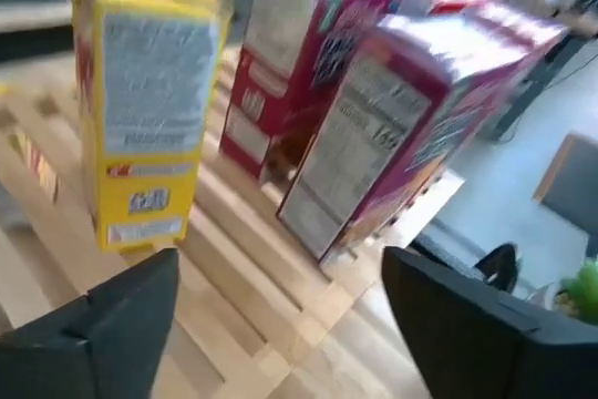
**In the photo, is the yellow cereal box seen at <148, 40> right or left of the pink-magenta cardboard Raisin Bran box seen at <303, 32>?**
Left.

**Would the fingertips stop short of the pink-magenta cardboard Raisin Bran box seen at <303, 32> with the gripper advancing 1.4 in?**
Yes.

**From the camera's viewpoint, does the yellow cereal box seen at <148, 40> sit closer or farther than the pink-magenta cardboard Raisin Bran box seen at <303, 32>?**
Closer.

